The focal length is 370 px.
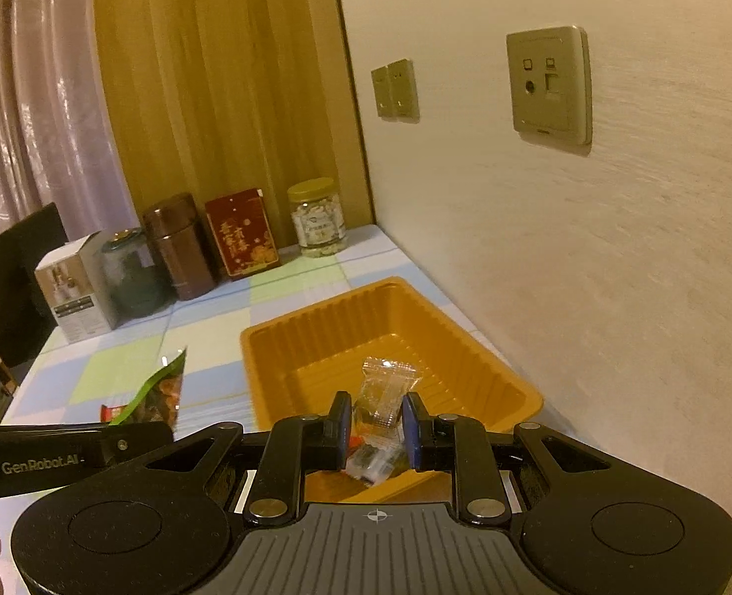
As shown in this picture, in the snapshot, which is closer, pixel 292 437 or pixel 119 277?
pixel 292 437

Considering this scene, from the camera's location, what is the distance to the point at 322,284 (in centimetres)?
63.4

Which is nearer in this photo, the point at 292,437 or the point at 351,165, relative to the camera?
the point at 292,437

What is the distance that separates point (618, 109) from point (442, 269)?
379mm

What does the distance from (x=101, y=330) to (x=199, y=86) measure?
0.527 metres

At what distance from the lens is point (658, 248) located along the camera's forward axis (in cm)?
17.3

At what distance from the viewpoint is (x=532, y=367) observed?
0.354 m

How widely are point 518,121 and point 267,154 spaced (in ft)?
1.857

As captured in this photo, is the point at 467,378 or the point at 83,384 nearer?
the point at 467,378

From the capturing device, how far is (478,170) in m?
0.359

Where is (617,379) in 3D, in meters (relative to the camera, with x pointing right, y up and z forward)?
(0.192, -0.060, 0.233)

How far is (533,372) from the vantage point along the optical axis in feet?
1.160

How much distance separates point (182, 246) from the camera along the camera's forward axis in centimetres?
64.1

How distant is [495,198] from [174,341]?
1.734ft

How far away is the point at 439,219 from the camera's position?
0.495 metres

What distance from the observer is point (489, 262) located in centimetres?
39.4

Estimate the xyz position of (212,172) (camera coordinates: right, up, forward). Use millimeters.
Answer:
(-312, 257, 685)

